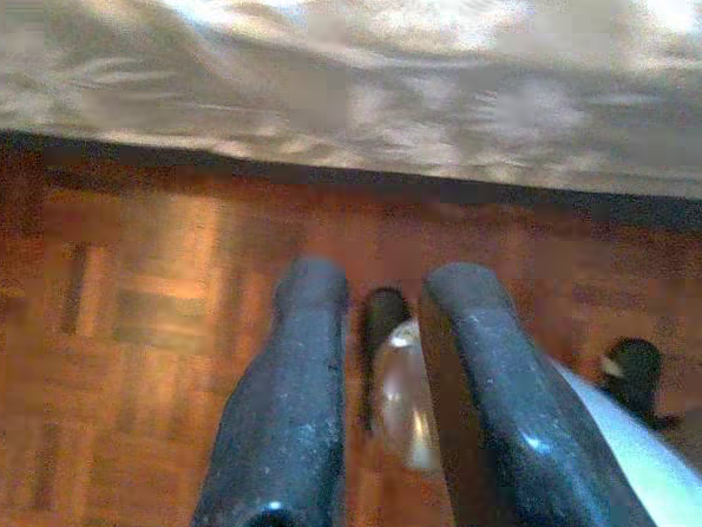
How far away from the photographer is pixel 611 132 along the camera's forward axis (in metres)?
0.33

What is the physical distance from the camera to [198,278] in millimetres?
676

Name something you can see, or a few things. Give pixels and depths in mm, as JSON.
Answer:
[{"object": "wood floor", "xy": [110, 332], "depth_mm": 678}]

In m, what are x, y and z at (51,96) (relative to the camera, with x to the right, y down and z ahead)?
(-0.234, -0.130, 0.365)

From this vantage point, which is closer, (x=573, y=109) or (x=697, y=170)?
(x=573, y=109)

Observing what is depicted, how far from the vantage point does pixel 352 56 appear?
10.91 inches

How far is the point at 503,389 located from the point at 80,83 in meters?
0.39

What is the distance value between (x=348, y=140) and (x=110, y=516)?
2.120 ft

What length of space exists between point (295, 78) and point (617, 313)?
58.8 cm

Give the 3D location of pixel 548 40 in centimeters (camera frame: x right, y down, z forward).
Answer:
(10.8, -12.2, 25.9)

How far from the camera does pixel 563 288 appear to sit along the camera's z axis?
2.235ft

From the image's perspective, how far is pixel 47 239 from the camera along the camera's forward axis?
2.238 ft

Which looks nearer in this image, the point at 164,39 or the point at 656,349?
the point at 164,39

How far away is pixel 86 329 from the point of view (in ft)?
2.23

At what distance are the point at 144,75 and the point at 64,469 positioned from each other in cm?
61.8

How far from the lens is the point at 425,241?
65.3 cm

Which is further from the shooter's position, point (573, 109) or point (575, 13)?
point (573, 109)

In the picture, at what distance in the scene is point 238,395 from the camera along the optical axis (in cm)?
6.5
